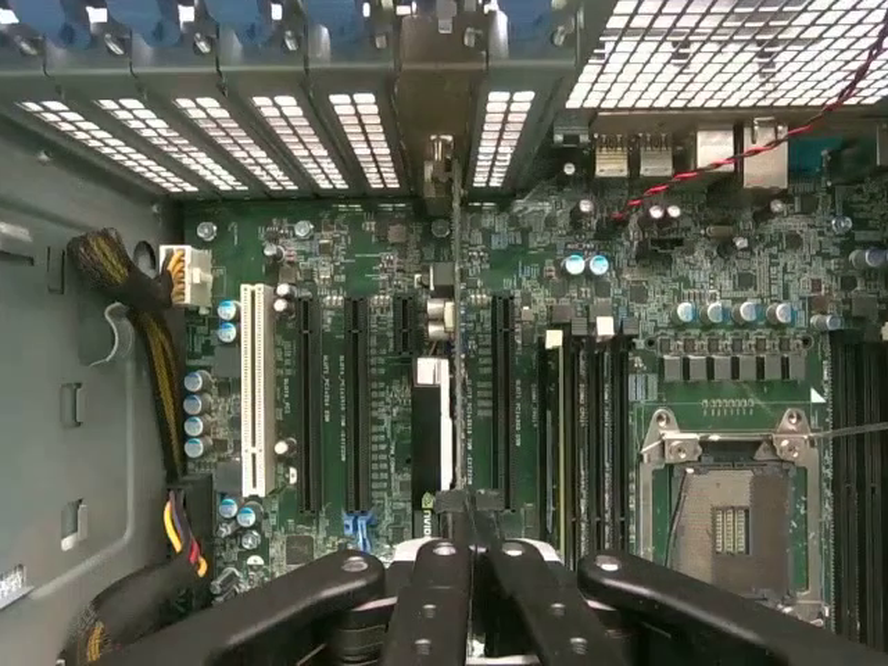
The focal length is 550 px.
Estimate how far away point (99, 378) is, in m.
0.188
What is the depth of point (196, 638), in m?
0.077
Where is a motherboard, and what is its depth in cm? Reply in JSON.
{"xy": [559, 354], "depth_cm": 20.5}
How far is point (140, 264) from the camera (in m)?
0.214
